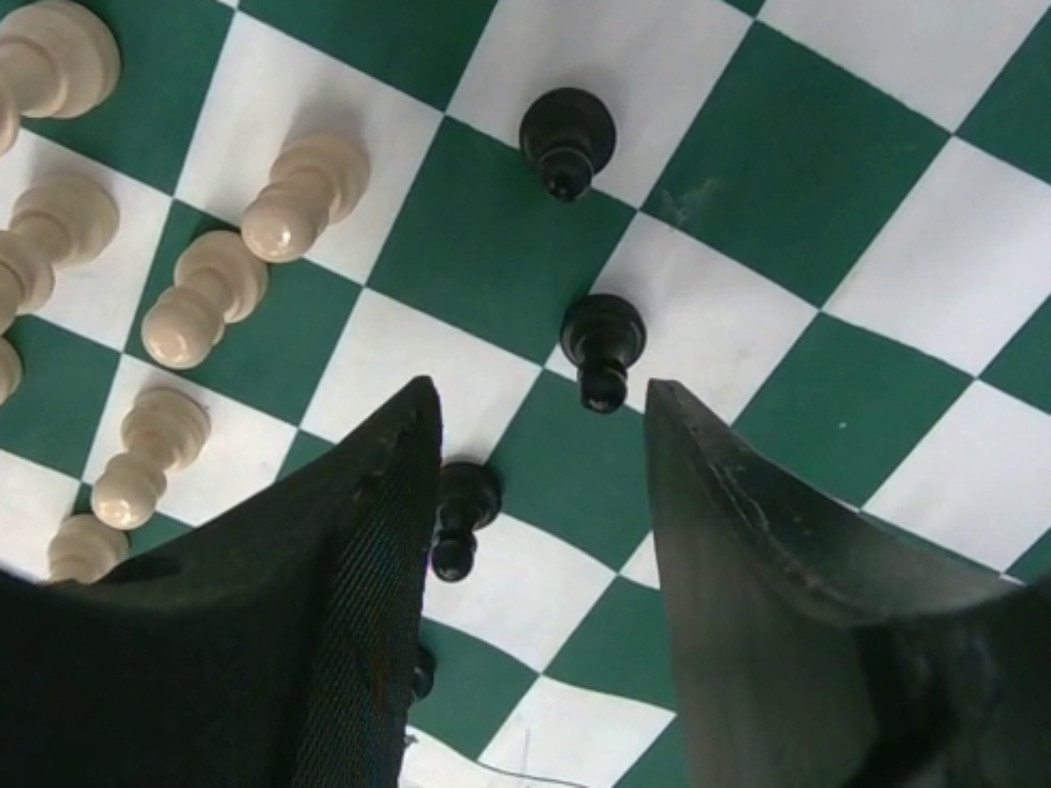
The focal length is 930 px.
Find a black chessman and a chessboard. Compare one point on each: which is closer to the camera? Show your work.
Black chessman: pixel (468, 479), depth ≈ 18.5 cm
Chessboard: pixel (990, 20), depth ≈ 14.1 cm
Compare the depths: 14.1 < 18.5
Closer: chessboard
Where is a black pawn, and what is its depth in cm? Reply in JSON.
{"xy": [569, 127], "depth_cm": 14.5}
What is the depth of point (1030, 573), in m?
0.196
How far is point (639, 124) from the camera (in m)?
0.152
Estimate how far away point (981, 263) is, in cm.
16.1
